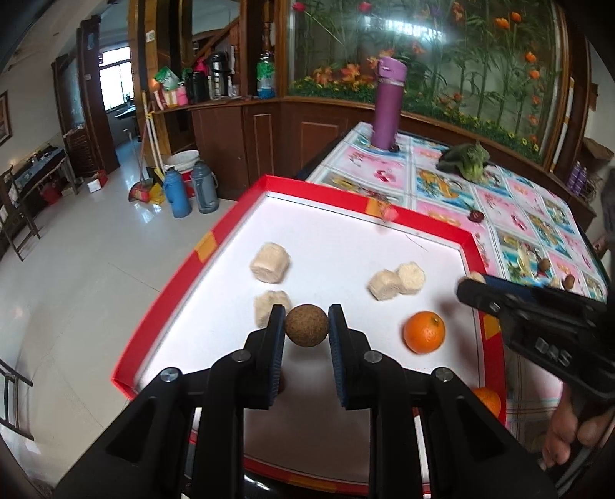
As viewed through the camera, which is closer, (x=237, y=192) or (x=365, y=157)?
(x=365, y=157)

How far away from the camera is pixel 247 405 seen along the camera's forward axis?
65 mm

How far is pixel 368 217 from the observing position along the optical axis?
260 millimetres

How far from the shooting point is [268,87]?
113.4 centimetres

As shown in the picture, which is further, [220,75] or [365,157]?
[220,75]

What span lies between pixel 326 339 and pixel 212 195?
154.3cm

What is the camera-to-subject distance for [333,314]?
107mm

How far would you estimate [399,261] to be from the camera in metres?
0.221

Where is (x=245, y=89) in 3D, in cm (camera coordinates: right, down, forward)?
(-36.8, -102.3, 118.3)

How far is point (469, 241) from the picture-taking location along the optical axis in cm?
22.8

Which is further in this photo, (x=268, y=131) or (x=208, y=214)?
(x=208, y=214)

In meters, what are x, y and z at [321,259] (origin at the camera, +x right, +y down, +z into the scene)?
(0.016, 0.006, 0.215)

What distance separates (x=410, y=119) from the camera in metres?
1.039

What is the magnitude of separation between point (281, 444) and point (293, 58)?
62.42 inches

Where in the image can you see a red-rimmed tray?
(162, 292)

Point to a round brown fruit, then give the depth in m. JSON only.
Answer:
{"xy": [306, 326], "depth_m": 0.106}

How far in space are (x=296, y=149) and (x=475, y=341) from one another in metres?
1.460

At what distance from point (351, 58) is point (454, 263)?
131.1cm

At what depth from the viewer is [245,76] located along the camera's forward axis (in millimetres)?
1120
